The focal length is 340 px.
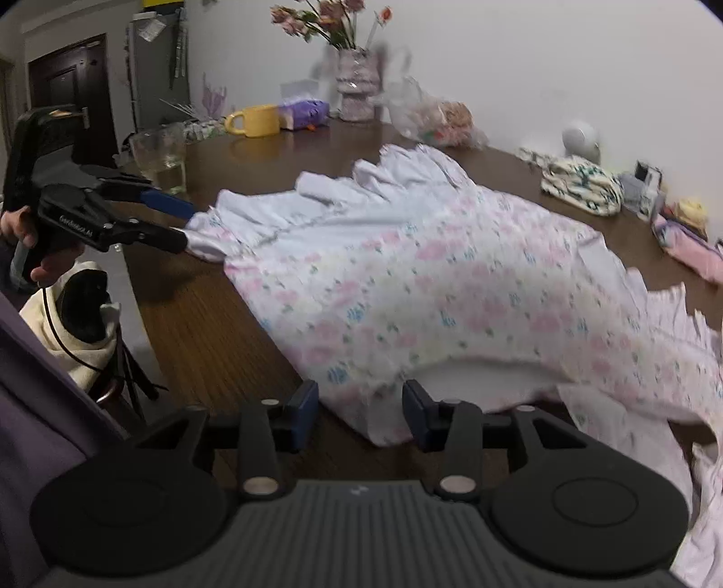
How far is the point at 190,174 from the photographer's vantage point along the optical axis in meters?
0.53

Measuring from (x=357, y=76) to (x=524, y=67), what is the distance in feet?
1.64

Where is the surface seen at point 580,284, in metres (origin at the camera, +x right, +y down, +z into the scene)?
(0.196, -0.021, 0.258)

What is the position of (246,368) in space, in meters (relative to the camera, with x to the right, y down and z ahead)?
(-0.071, 0.037, 0.194)

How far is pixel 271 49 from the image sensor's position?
4.103ft

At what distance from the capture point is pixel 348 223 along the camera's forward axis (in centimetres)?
33.5

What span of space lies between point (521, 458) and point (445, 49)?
0.98 meters

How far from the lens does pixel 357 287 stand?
25.5 centimetres

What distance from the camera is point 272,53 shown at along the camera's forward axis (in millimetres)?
1258

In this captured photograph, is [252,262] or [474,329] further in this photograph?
[252,262]

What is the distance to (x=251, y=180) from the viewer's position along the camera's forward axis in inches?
18.68

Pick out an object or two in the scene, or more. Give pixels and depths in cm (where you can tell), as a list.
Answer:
- drinking glass [163, 158]
- garment [452, 281]: 26.3 cm
- mug [258, 120]: 75.0 cm

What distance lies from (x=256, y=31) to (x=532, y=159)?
1.59 metres

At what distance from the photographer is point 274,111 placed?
0.77 m

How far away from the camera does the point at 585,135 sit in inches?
19.51

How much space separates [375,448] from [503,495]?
0.377 feet

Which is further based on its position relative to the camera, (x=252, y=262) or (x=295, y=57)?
(x=295, y=57)

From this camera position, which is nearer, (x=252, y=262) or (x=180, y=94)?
(x=252, y=262)
